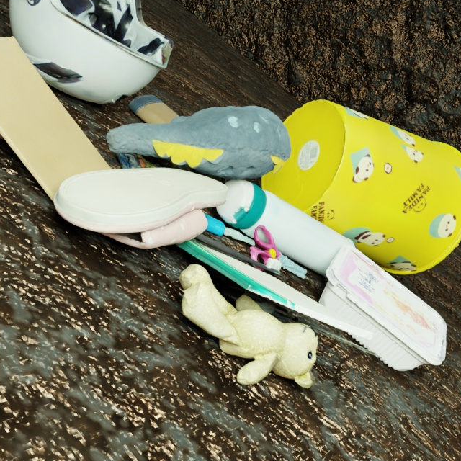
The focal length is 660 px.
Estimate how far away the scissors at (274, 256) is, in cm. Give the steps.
Edges: (256, 226), (304, 278)
True size parallel to the image plane ≈ 9.2 cm
Apparent size = √((304 - 256)² + (278 - 226)²) = 71 px
Depth = focal length · true size / apparent size = 660 · 9.2 / 71 = 85.5 cm
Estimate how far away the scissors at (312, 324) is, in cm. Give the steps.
Edges: (256, 302), (370, 351)
True size parallel to the image plane ≈ 12.2 cm
Apparent size = √((370 - 256)² + (351 - 302)²) = 124 px
Depth = focal length · true size / apparent size = 660 · 12.2 / 124 = 64.9 cm
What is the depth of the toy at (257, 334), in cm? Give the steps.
Edges: (181, 303), (313, 377)
True size parallel to the image plane ≈ 13.4 cm
Apparent size = √((313 - 181)² + (377 - 303)²) = 151 px
Depth = focal length · true size / apparent size = 660 · 13.4 / 151 = 58.6 cm
